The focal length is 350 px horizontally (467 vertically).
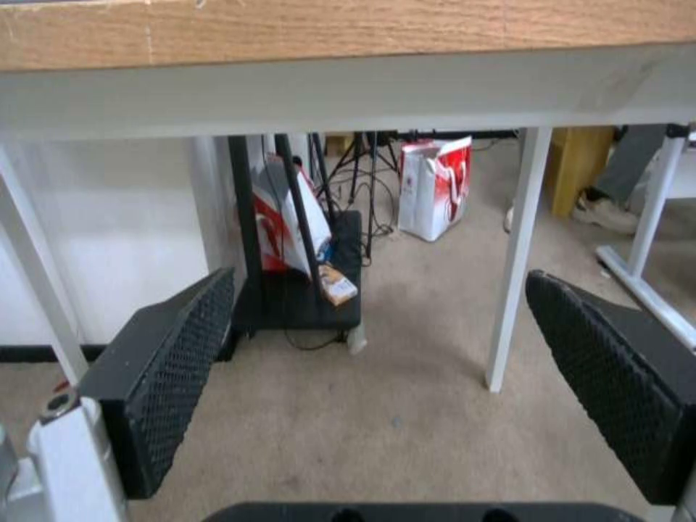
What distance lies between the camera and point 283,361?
113.7 centimetres

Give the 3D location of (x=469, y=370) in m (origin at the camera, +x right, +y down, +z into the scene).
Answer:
(0.367, 0.247, 1.078)

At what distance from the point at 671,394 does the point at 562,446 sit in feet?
3.333

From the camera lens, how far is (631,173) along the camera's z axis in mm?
1554

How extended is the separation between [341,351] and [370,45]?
1.032 metres

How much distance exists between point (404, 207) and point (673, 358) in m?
1.597

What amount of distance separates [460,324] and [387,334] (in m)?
0.256

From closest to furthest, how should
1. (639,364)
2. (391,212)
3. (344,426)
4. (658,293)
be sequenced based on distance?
(639,364) → (344,426) → (658,293) → (391,212)

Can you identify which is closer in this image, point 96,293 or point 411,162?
point 96,293

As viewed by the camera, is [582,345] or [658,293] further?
[658,293]

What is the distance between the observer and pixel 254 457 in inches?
35.83

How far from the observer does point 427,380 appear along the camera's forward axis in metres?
1.063

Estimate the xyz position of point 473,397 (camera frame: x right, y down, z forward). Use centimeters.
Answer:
(35.5, 29.0, 101.1)

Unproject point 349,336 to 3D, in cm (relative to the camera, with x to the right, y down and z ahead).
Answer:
(-0.2, 18.1, 115.9)

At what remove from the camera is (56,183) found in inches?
36.80

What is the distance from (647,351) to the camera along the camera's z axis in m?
0.079

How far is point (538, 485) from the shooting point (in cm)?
83.7

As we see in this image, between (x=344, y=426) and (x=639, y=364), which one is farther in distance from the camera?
(x=344, y=426)

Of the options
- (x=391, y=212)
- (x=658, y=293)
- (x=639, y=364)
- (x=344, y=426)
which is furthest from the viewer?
(x=391, y=212)

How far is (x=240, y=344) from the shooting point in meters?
1.196

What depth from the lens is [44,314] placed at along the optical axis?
96.8cm

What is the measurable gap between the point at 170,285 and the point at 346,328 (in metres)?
0.553

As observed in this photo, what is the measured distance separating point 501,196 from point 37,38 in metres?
2.031
